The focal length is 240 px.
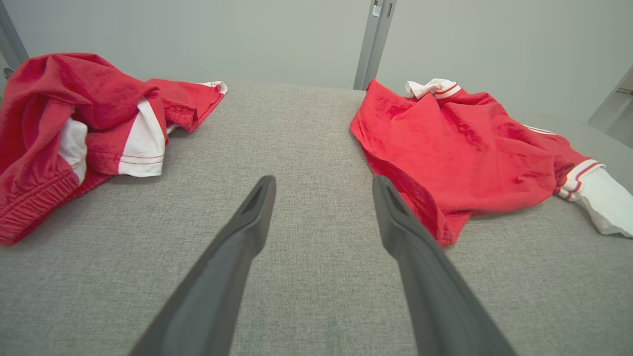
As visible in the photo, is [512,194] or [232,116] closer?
[512,194]

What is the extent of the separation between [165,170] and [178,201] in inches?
1.77

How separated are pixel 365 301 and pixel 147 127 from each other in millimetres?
241

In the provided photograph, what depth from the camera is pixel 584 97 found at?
874mm

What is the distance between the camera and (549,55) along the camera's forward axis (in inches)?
30.25

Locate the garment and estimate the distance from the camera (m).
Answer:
[460,149], 0.308 m

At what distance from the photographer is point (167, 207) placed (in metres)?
0.203

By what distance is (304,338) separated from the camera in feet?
0.500

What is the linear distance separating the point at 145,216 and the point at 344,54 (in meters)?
0.695

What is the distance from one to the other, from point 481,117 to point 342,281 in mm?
322

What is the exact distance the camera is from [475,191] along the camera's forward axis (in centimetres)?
25.0

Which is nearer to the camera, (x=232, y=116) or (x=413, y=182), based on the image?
(x=413, y=182)

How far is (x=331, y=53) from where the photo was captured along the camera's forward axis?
2.357ft

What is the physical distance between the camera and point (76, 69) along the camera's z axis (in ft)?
0.636

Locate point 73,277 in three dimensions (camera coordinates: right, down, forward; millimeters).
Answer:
(-165, 73, 155)

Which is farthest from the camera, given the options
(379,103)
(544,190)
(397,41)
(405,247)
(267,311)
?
(397,41)

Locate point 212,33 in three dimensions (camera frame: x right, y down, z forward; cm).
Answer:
(-28.6, -37.8, 65.8)

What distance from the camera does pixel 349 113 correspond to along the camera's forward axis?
1.195 ft
